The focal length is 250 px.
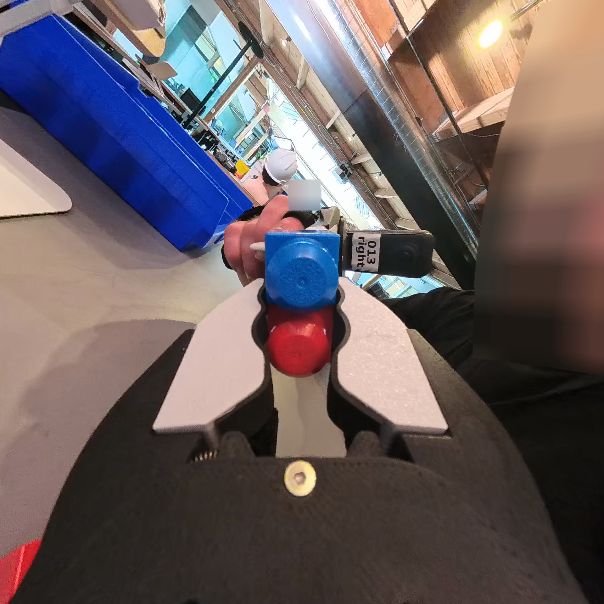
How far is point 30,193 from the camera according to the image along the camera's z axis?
0.210 meters

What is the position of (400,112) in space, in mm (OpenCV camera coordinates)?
(1265, -2432, 3251)

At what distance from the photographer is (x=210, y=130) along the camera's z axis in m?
4.554

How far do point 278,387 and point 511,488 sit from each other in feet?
0.914

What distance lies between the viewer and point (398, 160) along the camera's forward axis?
3.968 m

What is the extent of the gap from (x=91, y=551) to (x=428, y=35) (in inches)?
178.10

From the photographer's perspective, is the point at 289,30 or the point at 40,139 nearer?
the point at 40,139

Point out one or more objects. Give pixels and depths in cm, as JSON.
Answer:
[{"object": "red block", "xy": [298, 340], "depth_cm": 10.3}, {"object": "bench", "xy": [81, 294], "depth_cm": 18.7}, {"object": "blue block", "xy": [301, 271], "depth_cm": 9.7}]

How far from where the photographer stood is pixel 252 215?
254 millimetres

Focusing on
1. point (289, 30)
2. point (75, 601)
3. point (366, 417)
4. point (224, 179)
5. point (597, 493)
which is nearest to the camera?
point (75, 601)

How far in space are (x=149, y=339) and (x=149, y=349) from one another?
11 millimetres

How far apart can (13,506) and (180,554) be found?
0.118m

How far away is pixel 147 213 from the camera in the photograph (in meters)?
0.336

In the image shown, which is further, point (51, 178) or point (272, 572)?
point (51, 178)

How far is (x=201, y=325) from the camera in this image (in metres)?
0.093

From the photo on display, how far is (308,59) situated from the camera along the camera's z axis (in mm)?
3509

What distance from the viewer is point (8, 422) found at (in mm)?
114

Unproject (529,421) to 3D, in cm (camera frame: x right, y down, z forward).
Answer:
(23.6, 12.4, 26.2)
